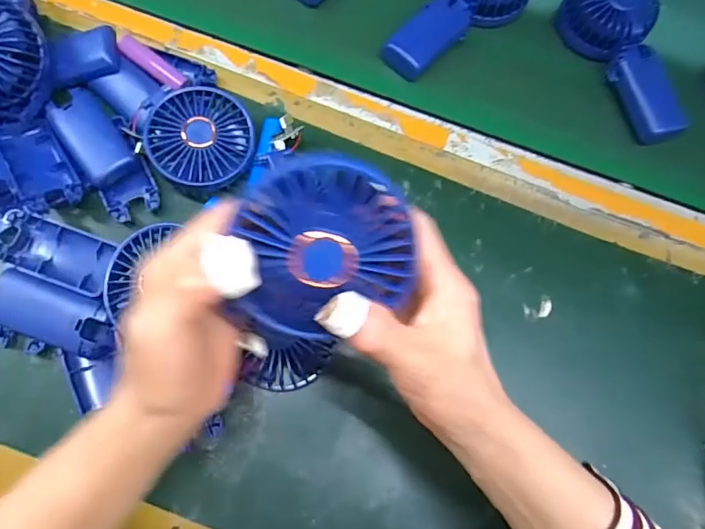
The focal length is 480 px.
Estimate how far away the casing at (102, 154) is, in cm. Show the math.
Opposite edges: (68, 91), (156, 210)
True span ~ 12.7 cm
Span in the image = sqrt((156 - 68)**2 + (210 - 91)**2) = 148 px
Distance = focal length * true span / span in the image = 480 * 12.7 / 148 = 41.2 cm
